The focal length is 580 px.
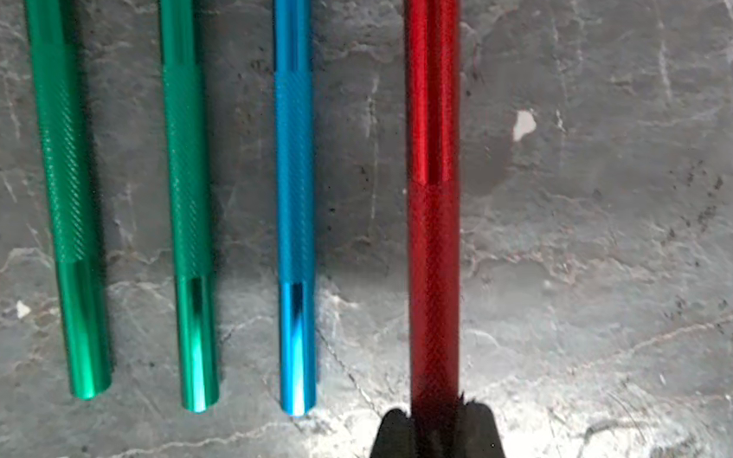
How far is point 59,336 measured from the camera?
13.8 cm

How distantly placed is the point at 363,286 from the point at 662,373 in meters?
0.070

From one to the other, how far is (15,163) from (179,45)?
0.043 metres

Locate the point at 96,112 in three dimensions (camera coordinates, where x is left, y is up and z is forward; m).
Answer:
(0.054, 0.023, 0.124)

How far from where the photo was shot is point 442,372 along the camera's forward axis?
91 millimetres

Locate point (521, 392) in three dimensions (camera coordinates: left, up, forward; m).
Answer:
(-0.036, -0.033, 0.135)

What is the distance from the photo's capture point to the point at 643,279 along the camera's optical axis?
12.6 centimetres

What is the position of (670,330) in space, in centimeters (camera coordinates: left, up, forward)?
(-6.9, -2.1, 12.8)

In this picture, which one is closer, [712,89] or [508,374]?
[712,89]

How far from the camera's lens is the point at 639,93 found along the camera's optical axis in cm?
11.4

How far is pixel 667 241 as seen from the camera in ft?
0.403

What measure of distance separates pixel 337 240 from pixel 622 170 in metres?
0.063

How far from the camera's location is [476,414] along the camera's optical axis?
0.313ft

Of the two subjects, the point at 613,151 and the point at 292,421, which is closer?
the point at 613,151

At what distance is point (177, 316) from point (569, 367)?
0.085 m

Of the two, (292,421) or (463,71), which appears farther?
(292,421)

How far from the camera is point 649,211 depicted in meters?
0.121

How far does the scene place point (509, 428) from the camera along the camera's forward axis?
13.7 centimetres

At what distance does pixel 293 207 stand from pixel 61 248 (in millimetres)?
46

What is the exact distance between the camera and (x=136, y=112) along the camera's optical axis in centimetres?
12.3

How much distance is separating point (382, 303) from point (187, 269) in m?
0.040
